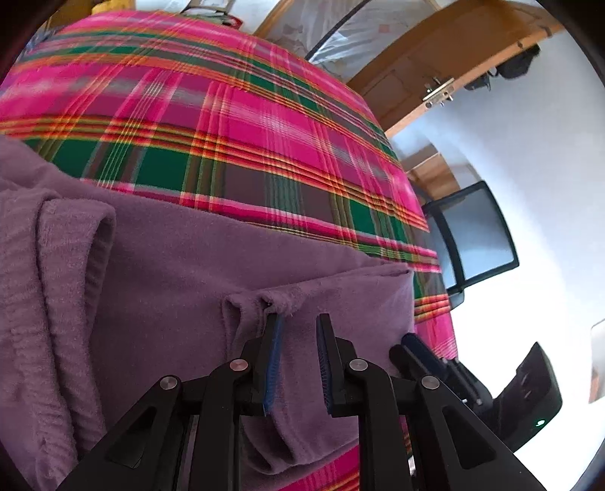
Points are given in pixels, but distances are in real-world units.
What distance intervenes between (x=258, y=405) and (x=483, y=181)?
1197 millimetres

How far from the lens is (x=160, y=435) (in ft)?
0.134

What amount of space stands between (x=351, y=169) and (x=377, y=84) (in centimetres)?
133.7

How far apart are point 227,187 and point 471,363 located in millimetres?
1263

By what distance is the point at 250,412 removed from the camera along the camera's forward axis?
2.52 inches

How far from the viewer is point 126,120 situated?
0.121m

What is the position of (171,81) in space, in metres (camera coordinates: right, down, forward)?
(-0.135, -0.184, 0.160)

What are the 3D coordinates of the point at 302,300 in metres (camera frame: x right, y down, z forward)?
(0.000, 0.023, 0.133)

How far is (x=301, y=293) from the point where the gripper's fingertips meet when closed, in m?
0.016

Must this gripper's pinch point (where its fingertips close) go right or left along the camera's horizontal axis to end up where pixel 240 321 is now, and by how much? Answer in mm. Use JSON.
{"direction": "left", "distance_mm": 31}

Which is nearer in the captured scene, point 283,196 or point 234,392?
point 234,392

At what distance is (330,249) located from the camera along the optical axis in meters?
0.169

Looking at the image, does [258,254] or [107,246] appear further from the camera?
[258,254]

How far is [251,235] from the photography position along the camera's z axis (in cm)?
13.5

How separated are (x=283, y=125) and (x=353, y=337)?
0.230m

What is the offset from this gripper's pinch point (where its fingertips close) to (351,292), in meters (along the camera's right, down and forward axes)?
(0.035, -0.012, 0.028)

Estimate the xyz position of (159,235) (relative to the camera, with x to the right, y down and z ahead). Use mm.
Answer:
(-72, -12, 102)

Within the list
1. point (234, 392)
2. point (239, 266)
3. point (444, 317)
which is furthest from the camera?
point (444, 317)

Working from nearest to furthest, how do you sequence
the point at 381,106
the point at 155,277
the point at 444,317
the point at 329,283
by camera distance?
the point at 155,277, the point at 329,283, the point at 444,317, the point at 381,106

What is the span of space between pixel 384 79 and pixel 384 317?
1503 mm

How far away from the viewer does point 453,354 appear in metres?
0.286

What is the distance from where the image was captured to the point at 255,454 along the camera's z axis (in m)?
0.093

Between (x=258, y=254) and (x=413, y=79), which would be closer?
(x=258, y=254)

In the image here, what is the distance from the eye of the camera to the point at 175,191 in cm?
13.4

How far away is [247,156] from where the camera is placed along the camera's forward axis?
183 millimetres

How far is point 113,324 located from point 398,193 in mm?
388

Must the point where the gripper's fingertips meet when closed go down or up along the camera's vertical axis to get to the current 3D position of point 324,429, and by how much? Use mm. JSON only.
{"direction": "down", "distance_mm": 70}
